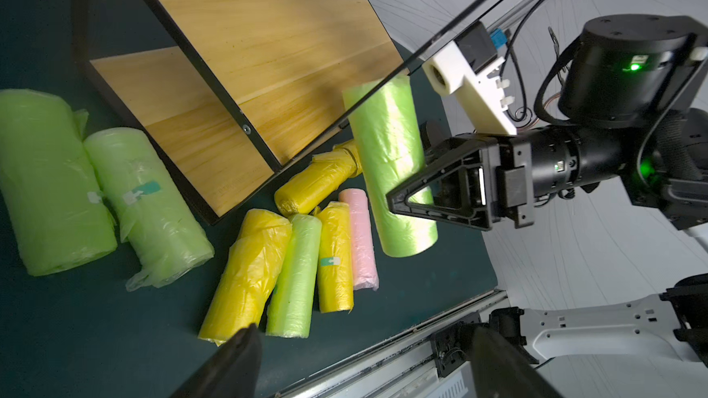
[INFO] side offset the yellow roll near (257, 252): 12.0 cm left
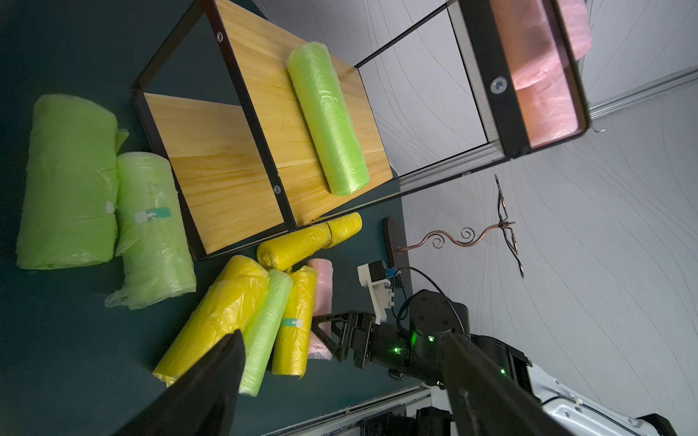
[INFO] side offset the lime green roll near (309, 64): 3.5 cm left
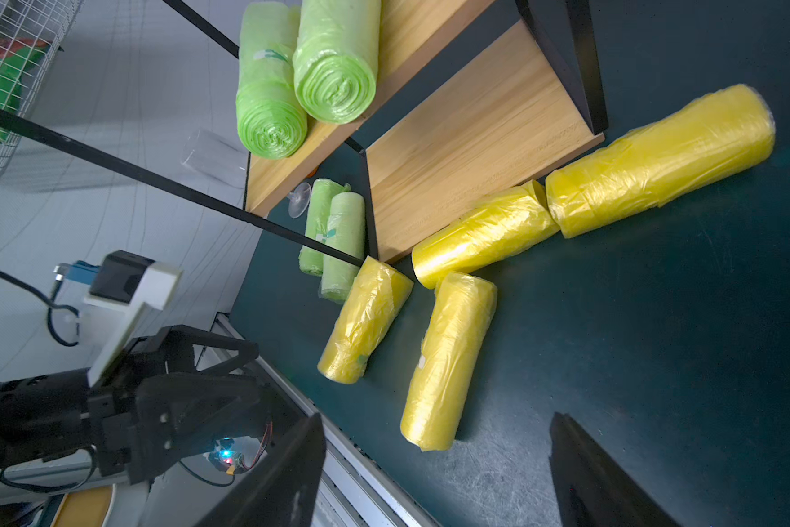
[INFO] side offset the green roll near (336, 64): 5.8 cm left
